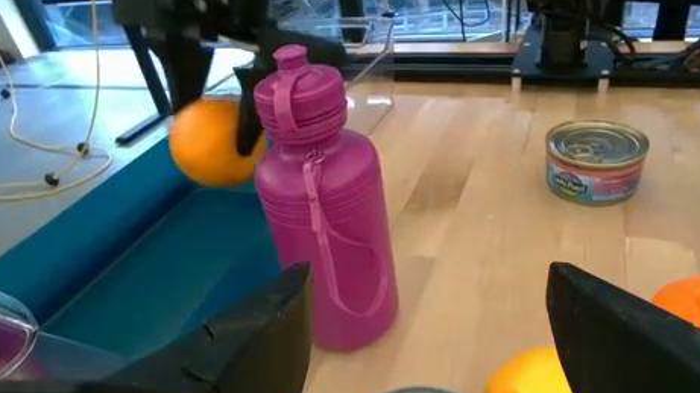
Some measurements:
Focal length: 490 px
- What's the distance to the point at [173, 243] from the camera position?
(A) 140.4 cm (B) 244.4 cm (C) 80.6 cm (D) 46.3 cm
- D
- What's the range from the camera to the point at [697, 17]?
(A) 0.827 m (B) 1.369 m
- A
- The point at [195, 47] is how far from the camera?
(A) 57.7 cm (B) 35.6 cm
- B
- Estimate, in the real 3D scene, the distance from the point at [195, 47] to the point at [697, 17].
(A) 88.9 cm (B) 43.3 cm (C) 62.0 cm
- A
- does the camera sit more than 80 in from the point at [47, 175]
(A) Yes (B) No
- A
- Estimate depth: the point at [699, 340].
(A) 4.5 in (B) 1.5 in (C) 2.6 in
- C
